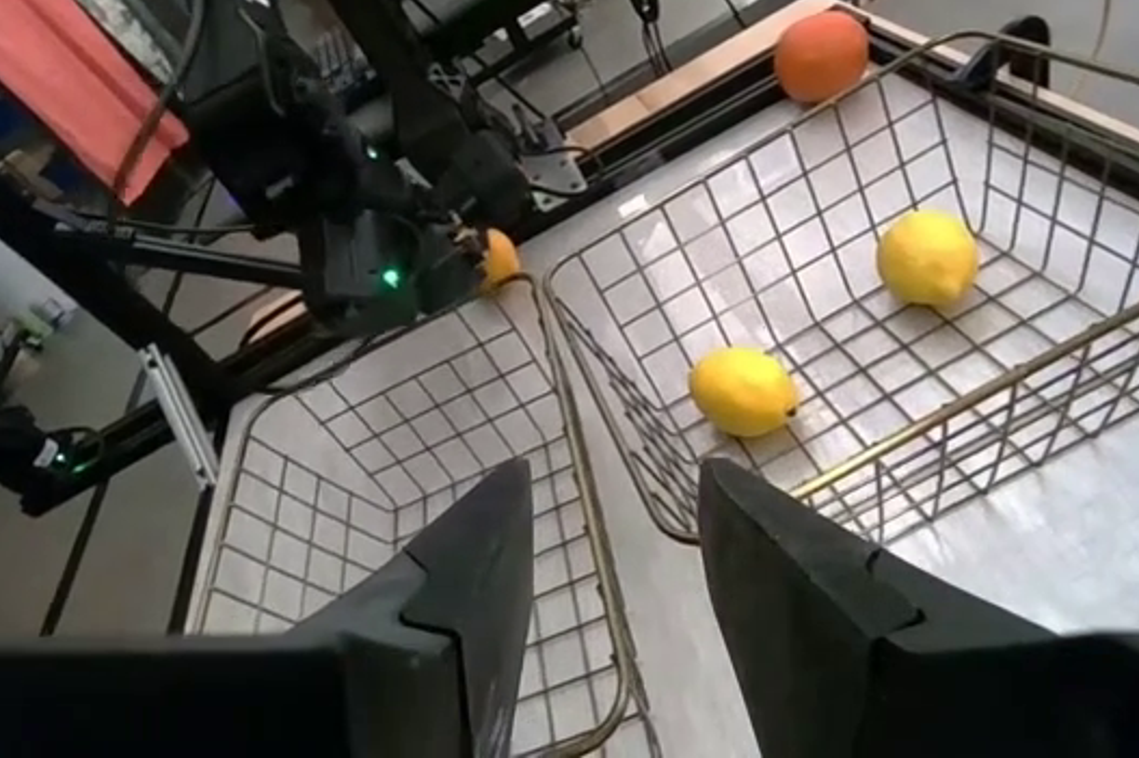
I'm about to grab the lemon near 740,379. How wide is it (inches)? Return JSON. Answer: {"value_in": 2.4}
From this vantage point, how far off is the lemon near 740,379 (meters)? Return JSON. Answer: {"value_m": 0.404}
